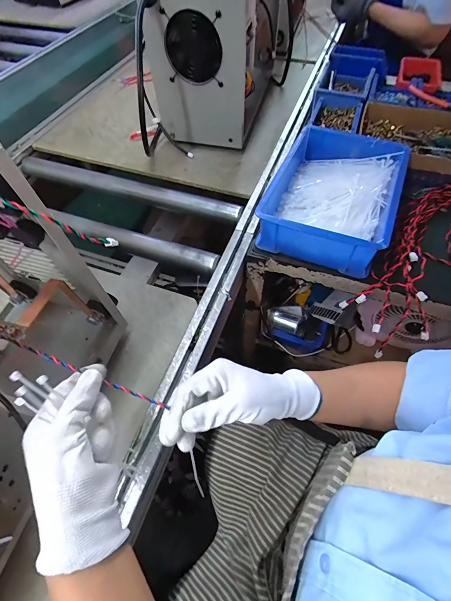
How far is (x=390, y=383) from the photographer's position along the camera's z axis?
36.1 cm

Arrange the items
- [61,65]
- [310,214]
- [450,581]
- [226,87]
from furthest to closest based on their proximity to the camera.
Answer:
[61,65] > [226,87] > [310,214] > [450,581]

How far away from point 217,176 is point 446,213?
1.582 ft

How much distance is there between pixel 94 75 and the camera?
99.8cm

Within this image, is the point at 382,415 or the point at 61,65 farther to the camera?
the point at 61,65

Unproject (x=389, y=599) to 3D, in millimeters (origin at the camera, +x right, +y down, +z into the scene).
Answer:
(108, 197, 191)

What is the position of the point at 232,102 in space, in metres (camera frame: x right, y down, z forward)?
(0.015, -0.428, 0.628)

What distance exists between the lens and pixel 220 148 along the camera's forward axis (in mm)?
721

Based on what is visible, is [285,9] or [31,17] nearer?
[285,9]

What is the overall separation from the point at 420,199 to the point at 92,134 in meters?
0.819

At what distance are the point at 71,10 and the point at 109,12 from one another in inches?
17.75

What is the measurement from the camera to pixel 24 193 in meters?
0.239

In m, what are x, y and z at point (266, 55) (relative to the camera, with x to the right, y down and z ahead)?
(0.128, -0.763, 0.906)

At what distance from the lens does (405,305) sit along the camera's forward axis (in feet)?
1.641

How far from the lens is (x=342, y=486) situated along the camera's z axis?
10.41 inches

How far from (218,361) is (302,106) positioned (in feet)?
2.792

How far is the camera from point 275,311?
0.805m

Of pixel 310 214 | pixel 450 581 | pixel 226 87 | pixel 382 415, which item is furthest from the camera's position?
pixel 226 87

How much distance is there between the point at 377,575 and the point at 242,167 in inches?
27.93

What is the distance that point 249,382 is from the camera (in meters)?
0.292

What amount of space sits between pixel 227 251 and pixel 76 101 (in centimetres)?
78.1

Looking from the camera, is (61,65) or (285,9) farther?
(61,65)

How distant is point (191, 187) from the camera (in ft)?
2.206
